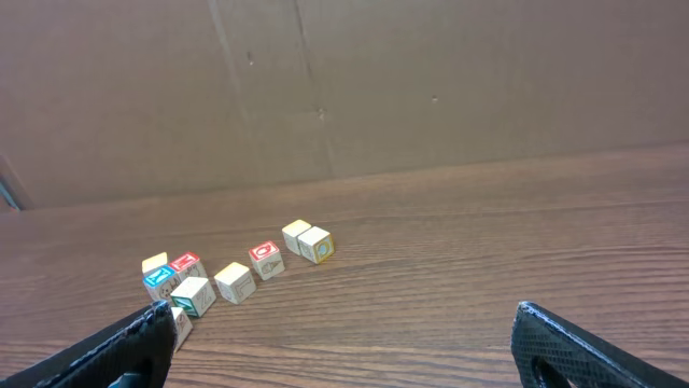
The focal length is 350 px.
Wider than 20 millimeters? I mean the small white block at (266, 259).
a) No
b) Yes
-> b)
